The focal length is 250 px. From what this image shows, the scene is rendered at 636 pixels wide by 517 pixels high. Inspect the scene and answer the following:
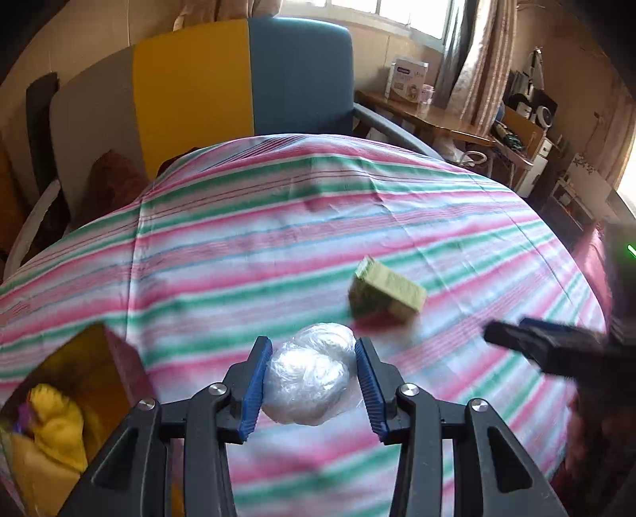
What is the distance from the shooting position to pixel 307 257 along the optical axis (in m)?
0.270

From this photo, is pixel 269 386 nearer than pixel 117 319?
Yes

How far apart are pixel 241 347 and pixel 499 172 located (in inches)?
80.54

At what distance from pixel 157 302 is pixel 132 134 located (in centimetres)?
69.4

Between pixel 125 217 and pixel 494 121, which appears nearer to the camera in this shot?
pixel 125 217

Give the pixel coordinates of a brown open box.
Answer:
(99,361)

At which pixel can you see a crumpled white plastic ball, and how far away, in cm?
(312, 378), 9.7 cm

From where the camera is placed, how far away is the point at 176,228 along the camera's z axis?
0.911ft

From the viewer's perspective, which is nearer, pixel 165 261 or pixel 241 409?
pixel 241 409

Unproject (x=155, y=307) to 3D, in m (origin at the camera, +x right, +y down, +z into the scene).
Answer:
(-0.161, 0.030, 0.212)

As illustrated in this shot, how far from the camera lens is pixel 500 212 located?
1.313 feet

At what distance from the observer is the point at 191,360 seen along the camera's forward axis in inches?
7.27

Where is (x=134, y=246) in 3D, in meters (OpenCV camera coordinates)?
(-0.233, -0.040, 0.255)

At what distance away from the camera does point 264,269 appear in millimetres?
254

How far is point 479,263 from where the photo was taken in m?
0.298

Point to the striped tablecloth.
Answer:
(278, 246)

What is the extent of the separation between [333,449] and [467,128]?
1334 mm

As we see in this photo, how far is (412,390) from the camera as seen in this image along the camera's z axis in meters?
0.072

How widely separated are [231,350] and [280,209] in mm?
191

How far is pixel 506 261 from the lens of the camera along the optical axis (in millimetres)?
310
